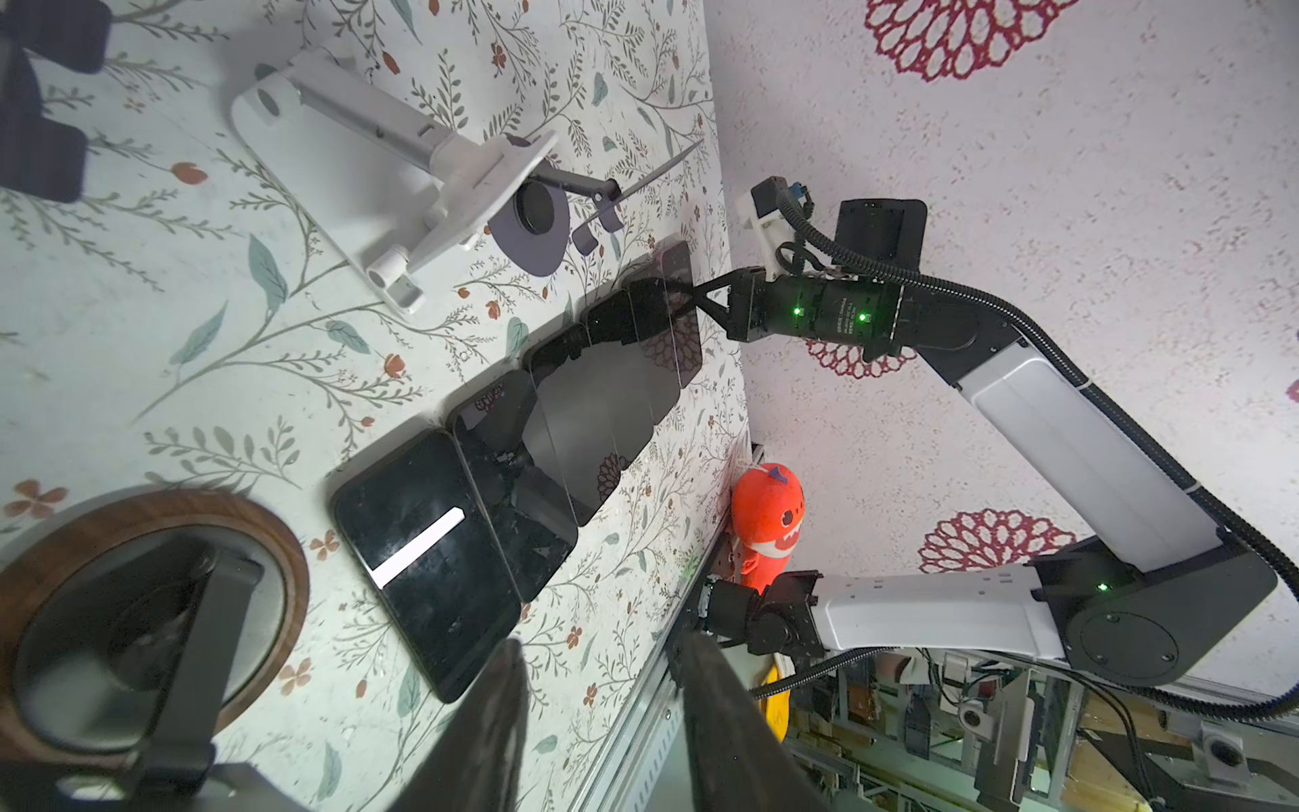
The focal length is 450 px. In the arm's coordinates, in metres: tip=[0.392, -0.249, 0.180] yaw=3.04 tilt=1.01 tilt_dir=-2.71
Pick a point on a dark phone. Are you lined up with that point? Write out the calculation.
Dark phone: pixel (408, 505)
Where the gripper would land if it went straight down: (277, 524)
Offset right in the picture ≈ 0.060 m
Offset up in the picture ≈ -0.004 m
Picture right, in the arm's axes = (cos(yaw), sin(yaw)) = (cos(3.04), sin(3.04)) = (-0.995, 0.101)
Picture up, in the arm's axes = (-sin(yaw), cos(yaw)) = (-0.101, -0.995)
Move = offset right × picture right + offset up × picture up = 0.060 × (-0.995, 0.101) + (-0.004) × (-0.101, -0.995) = (-0.059, 0.010) m
Target = tip + move = (0.392, -0.249) + (-0.059, 0.010) = (0.333, -0.239) m
Distance to move = √((-0.059)² + 0.010²) = 0.060 m
Lined up (within 0.02 m)? 0.060 ≥ 0.02, so no
